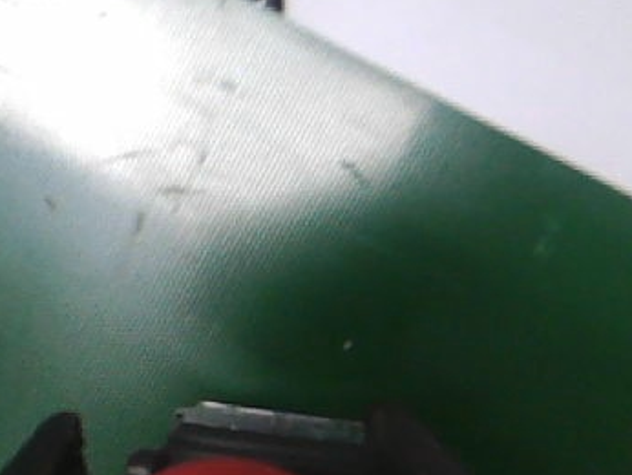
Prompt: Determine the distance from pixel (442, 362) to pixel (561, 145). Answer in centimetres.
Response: 9.7 cm

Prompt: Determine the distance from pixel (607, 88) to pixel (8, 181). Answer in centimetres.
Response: 16.5 cm

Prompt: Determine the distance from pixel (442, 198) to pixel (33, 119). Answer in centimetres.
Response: 8.6 cm

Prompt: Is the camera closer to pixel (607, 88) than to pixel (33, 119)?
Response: no

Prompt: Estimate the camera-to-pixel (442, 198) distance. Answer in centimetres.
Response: 18.7 cm

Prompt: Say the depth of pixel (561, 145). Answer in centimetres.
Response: 25.8 cm

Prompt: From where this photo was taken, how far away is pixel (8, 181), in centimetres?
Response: 18.4 cm

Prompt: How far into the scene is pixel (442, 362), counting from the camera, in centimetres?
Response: 18.7 cm

